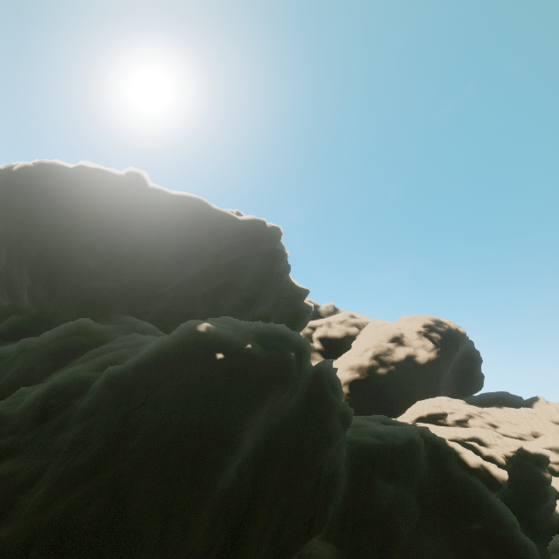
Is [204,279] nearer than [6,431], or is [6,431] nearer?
[6,431]

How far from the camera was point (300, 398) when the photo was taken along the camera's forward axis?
16812 mm

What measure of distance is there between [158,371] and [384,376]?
72962 mm

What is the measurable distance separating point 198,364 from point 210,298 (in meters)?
17.9

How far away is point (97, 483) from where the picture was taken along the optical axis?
838 centimetres

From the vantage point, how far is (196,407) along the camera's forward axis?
11234mm

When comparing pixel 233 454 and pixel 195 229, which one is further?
pixel 195 229

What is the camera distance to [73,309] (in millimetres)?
25562

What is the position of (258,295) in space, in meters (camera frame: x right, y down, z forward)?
(-2.91, 2.20, 37.97)

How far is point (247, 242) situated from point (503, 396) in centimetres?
7336

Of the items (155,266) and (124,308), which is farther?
(155,266)

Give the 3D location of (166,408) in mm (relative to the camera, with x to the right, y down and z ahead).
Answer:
(-4373, 4980, 10805)

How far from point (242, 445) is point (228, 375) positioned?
3.21 metres

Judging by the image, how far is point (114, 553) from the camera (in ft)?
27.2

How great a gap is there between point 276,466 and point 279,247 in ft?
115

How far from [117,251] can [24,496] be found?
25.0 metres

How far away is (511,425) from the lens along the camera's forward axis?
171 feet

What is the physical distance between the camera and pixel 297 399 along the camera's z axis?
1670 cm

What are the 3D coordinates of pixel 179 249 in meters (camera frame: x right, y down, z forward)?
(-11.19, -3.37, 31.27)

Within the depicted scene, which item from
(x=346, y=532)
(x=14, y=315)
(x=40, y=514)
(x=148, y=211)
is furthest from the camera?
(x=148, y=211)

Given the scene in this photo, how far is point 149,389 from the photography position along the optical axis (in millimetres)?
11414

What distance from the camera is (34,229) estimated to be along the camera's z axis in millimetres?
27156

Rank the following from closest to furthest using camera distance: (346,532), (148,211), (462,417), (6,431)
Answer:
(6,431) < (346,532) < (148,211) < (462,417)
